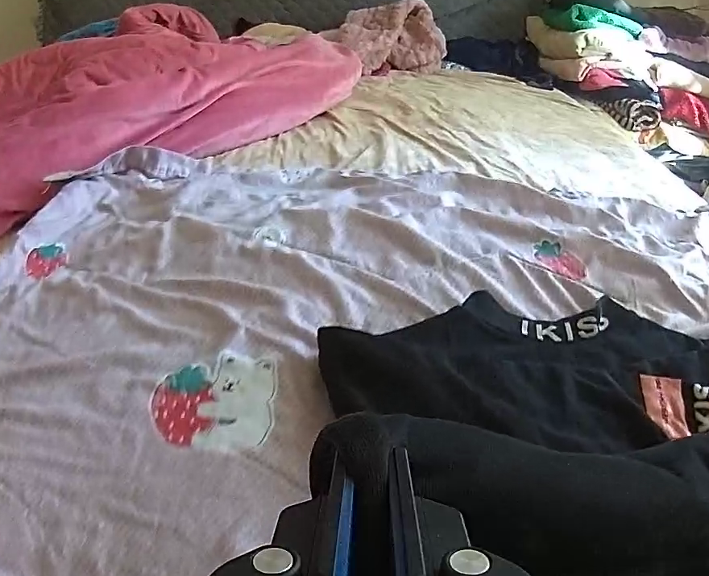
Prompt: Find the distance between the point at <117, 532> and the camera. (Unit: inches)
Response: About 9.4 in.

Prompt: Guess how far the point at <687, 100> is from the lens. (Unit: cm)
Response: About 140.1 cm.

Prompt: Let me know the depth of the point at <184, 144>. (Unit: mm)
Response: About 767 mm.

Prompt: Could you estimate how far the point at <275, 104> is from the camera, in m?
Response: About 0.897 m.

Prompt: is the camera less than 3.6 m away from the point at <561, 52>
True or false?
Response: True.

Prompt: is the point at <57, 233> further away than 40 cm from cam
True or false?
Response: True.

